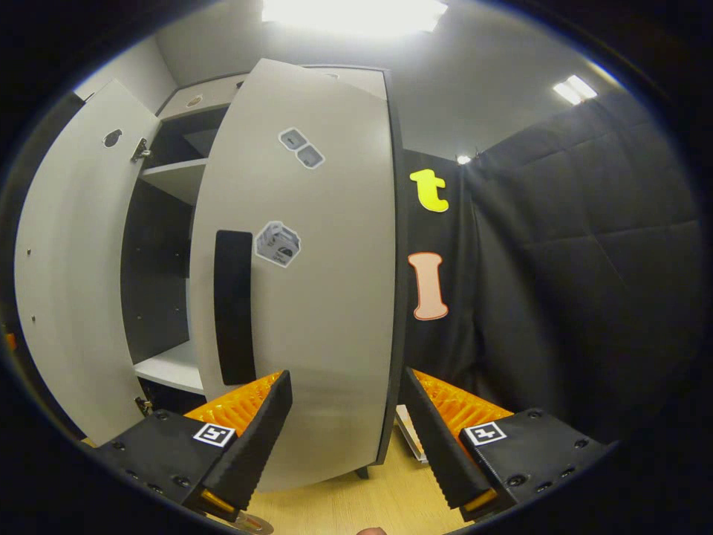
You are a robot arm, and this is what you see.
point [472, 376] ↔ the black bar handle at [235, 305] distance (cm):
109
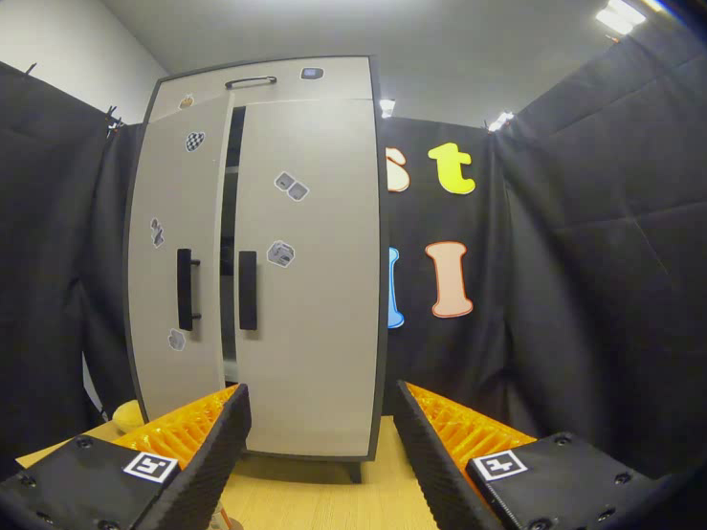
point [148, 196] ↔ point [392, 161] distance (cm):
99
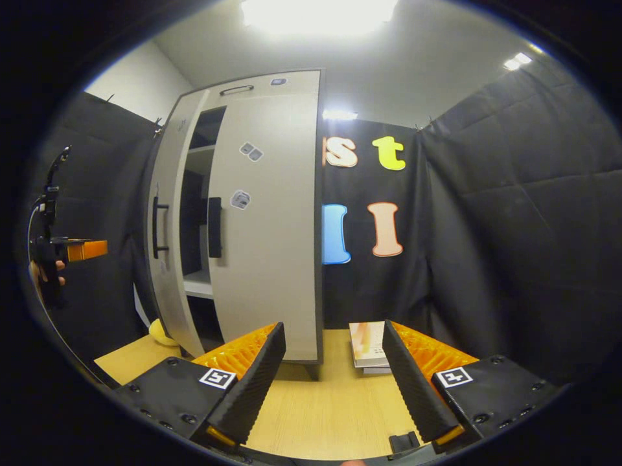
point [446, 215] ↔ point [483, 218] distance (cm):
25
